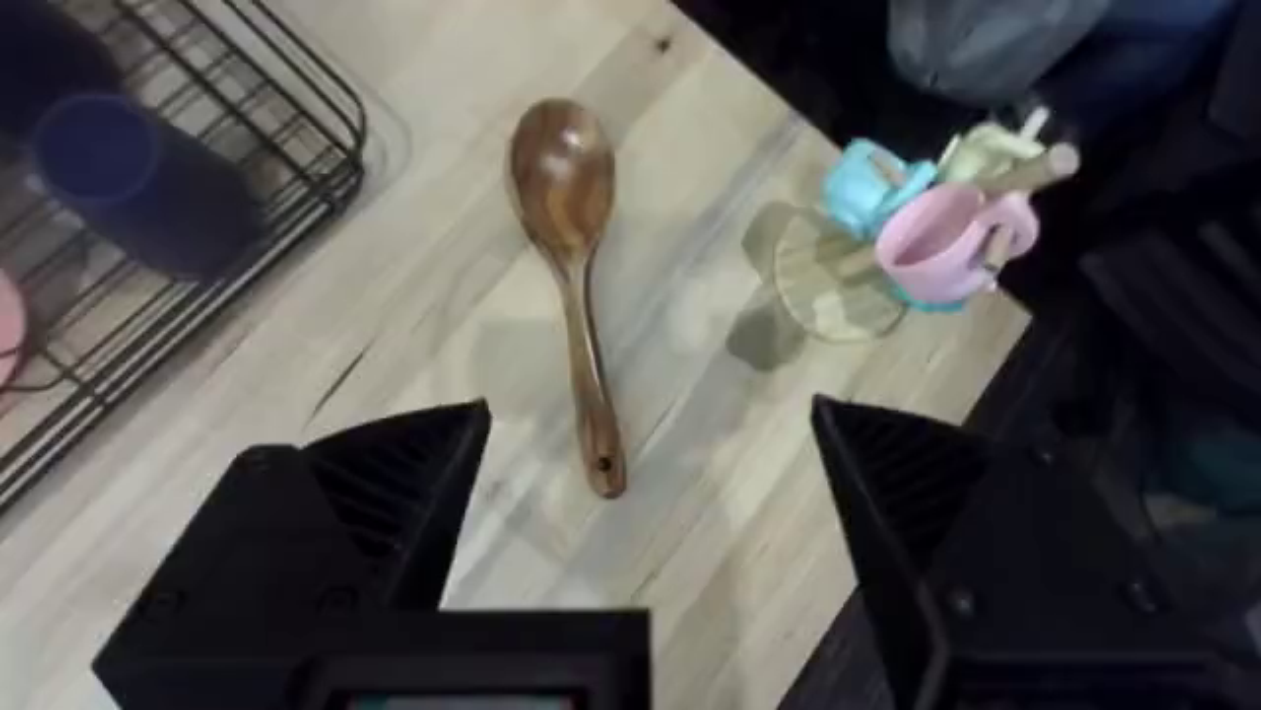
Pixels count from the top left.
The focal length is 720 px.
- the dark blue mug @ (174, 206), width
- 6.0 cm
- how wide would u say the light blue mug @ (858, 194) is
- 4.7 cm
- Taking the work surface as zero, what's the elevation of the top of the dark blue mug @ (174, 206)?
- 12.5 cm
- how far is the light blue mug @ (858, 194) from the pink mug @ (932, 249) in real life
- 5.7 cm
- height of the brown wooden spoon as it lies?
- 3.9 cm
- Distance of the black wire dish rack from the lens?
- 43.8 cm
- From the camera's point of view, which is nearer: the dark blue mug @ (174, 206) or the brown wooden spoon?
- the dark blue mug
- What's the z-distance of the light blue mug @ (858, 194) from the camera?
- 39.6 cm
